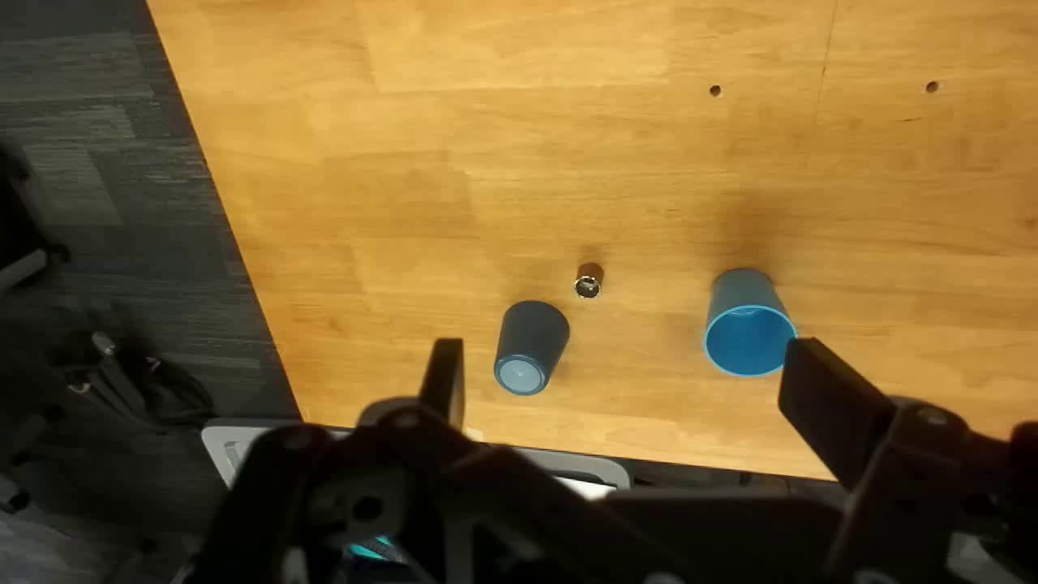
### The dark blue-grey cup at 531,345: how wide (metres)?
0.066

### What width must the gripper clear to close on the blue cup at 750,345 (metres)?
0.073

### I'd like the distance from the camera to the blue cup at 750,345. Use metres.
0.538

